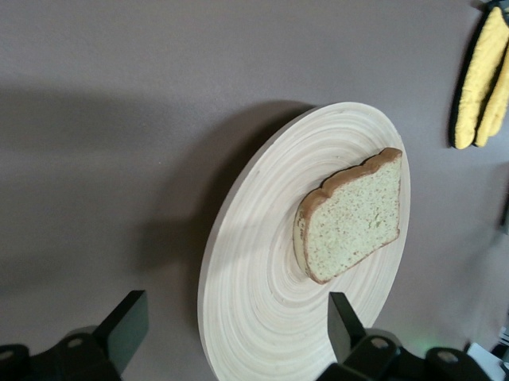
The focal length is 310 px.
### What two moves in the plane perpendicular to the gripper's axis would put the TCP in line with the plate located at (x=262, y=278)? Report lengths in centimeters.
1.6 to the right, 2.8 down

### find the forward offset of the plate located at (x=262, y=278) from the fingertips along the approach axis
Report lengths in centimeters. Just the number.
12.2

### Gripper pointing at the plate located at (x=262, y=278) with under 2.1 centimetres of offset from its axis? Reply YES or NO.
NO

